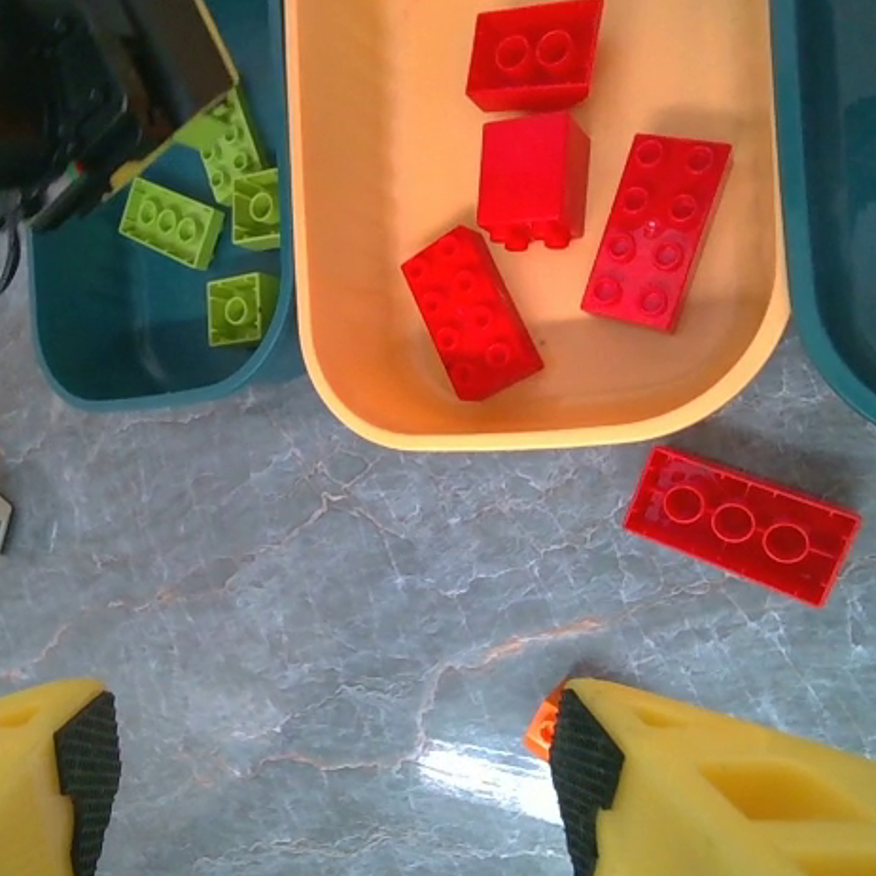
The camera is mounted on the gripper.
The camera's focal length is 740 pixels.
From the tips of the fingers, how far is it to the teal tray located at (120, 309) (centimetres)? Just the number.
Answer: 35.8
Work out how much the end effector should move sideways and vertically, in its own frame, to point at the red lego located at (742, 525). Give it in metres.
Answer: right by 0.135 / down by 0.060
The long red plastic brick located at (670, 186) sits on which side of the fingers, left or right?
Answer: right
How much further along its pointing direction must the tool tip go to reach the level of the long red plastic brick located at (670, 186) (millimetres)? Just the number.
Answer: 194
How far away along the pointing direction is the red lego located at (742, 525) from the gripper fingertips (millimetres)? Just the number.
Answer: 136
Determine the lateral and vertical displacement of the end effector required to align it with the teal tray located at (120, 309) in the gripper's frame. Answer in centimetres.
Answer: left by 11.9 / down by 4.6
